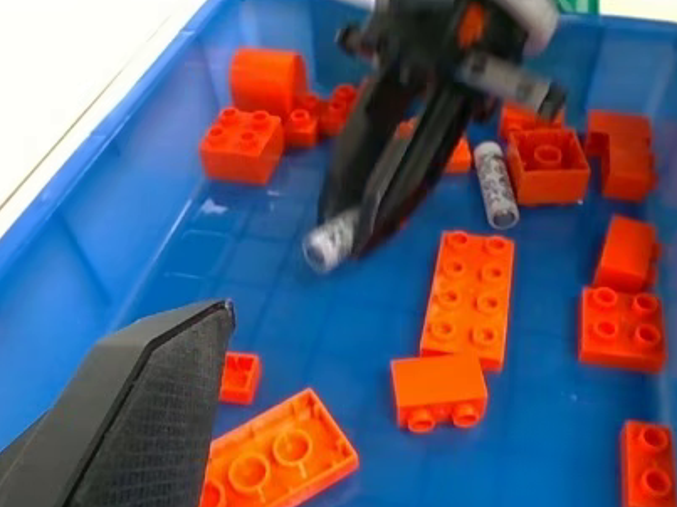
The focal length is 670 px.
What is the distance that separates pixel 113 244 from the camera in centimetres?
25.9

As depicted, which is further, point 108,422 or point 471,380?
point 471,380

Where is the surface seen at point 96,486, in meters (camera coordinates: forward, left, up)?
(0.062, 0.022, -0.021)

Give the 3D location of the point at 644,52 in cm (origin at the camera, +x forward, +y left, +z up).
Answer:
(30.1, -14.3, 9.5)

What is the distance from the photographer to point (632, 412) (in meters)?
0.220

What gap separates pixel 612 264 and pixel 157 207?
0.186m

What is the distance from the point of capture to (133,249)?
0.892 ft

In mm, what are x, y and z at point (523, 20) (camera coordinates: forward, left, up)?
(221, -62, 79)

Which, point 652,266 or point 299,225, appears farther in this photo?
point 299,225

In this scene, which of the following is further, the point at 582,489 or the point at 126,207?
the point at 126,207

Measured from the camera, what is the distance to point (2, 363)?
0.209 meters

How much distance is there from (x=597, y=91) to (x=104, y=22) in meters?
0.317

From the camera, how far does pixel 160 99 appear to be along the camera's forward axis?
0.282 metres

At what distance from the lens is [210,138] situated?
0.310 m

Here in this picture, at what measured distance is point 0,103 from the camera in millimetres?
387

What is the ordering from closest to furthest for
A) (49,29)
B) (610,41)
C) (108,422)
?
(108,422) < (610,41) < (49,29)

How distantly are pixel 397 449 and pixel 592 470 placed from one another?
0.211 ft

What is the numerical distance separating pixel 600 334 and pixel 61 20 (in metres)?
0.399

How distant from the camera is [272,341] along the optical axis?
0.832 feet

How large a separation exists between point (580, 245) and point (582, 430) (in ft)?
0.288

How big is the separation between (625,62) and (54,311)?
0.879ft

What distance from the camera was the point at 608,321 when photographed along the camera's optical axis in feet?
0.762

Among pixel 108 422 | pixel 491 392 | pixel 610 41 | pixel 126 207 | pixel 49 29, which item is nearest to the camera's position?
pixel 108 422
